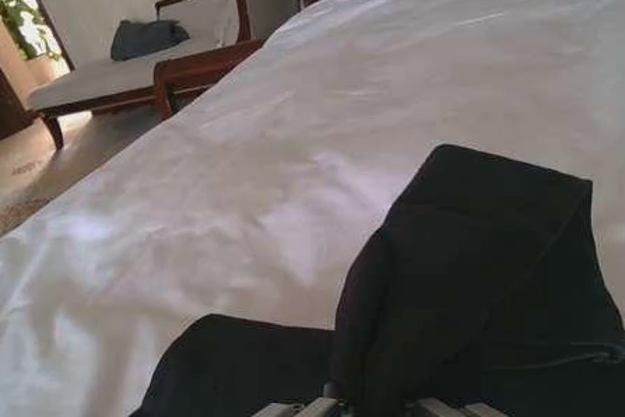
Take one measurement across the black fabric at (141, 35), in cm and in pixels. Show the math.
True size ≈ 45.1 cm
Edge pixels: (112, 43), (180, 26)
Size in pixels = √((180 − 112)² + (43 − 26)²) = 70 px
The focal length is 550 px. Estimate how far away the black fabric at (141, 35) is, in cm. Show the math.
Distance = focal length × true size / size in pixels = 550 × 45.1 / 70 = 354.4 cm
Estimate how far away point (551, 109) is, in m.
0.527
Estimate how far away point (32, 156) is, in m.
3.623
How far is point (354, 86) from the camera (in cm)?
75.2
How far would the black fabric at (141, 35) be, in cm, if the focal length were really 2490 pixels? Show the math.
Distance = focal length × true size / size in pixels = 2490 × 45.1 / 70 = 1604.3 cm
